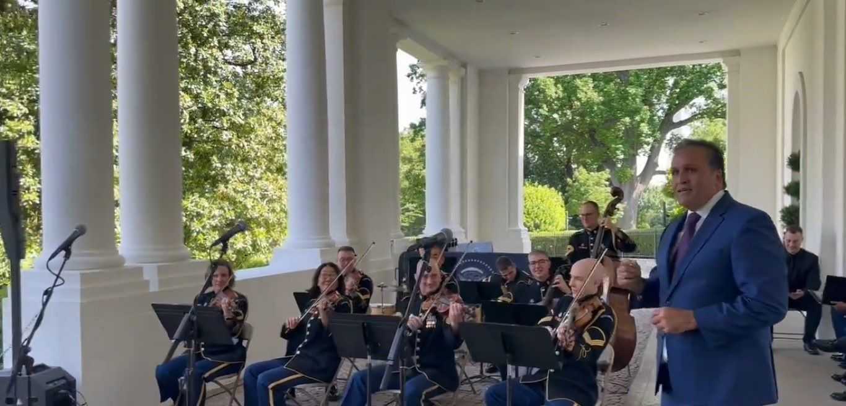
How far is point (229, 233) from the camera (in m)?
4.457
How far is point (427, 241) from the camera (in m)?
5.080
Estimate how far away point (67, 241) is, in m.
3.838
